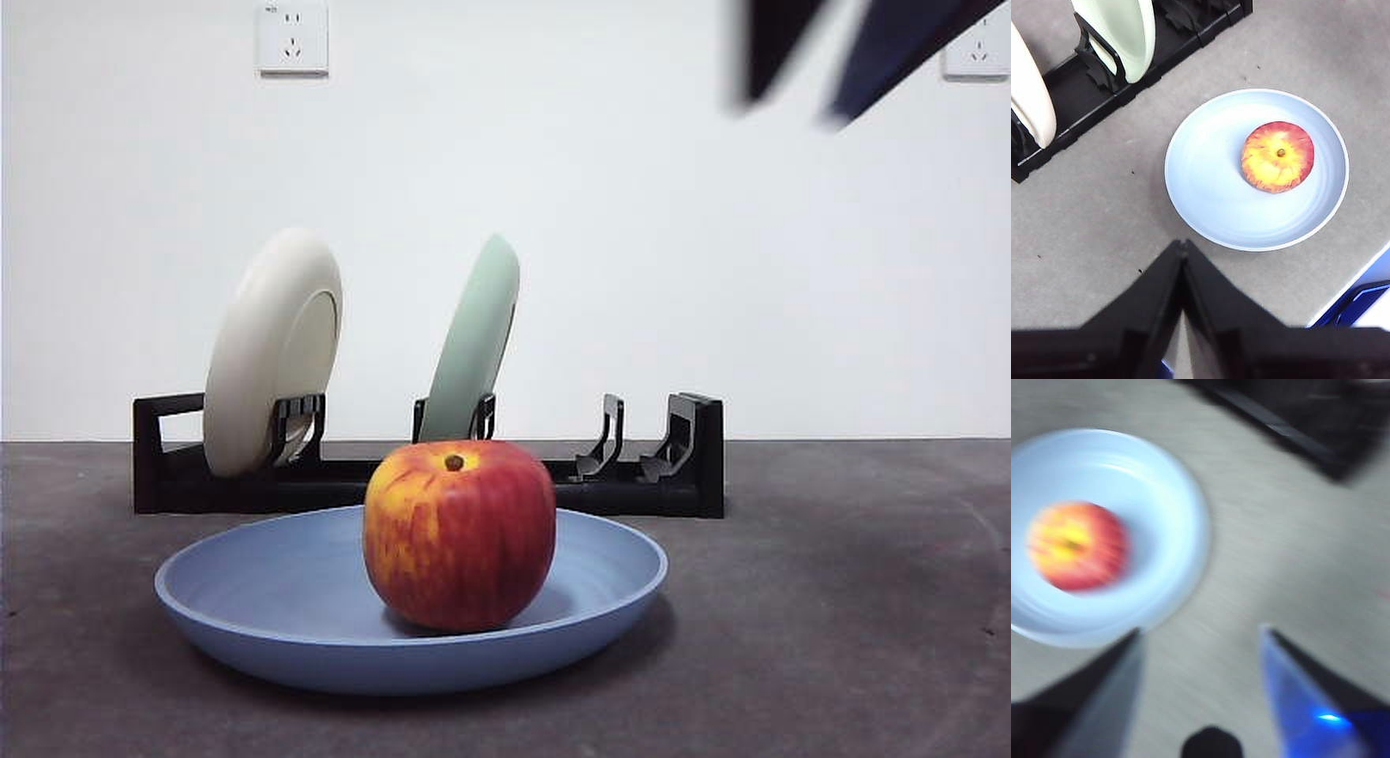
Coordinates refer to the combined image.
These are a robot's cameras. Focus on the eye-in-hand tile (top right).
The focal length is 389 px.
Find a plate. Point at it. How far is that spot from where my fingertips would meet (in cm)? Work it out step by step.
Where the fingertips would meet: pixel (1184, 267), depth ≈ 12.3 cm
Plate: pixel (1209, 180), depth ≈ 45.1 cm
Ahead = object depth - fingertip depth = 45.1 - 12.3 = 32.8 cm
Right of the fingertips ≈ 3.2 cm
Down from the fingertips ≈ -2.1 cm
Distance = sqrt(ahead^2 + right^2 + down^2) = sqrt(32.8^2 + 3.2^2 + (-2.1)^2) = 33.0 cm
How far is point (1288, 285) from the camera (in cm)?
39.4
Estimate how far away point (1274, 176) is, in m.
0.404
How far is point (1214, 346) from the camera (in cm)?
7.2
